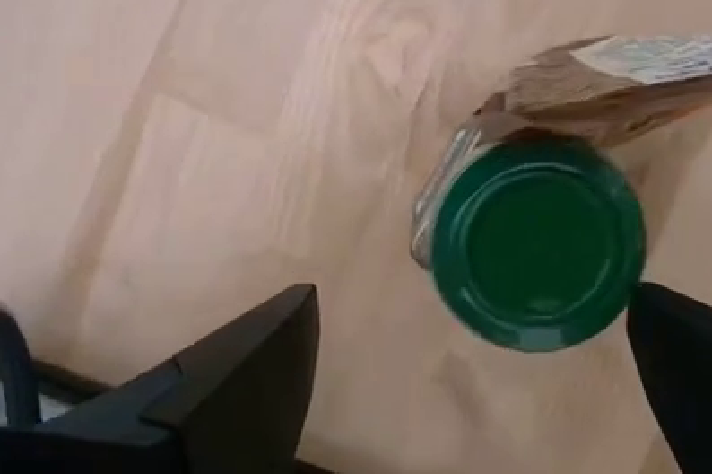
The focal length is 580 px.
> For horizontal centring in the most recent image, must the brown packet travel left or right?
left
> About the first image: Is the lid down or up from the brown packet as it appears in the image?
down
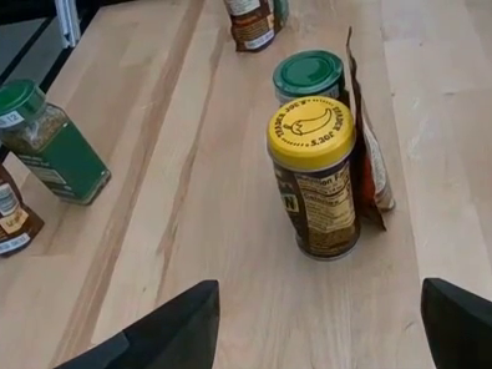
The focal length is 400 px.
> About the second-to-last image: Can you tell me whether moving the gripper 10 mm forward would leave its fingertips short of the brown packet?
yes
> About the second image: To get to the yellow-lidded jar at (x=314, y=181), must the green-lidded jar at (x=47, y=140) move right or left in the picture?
right
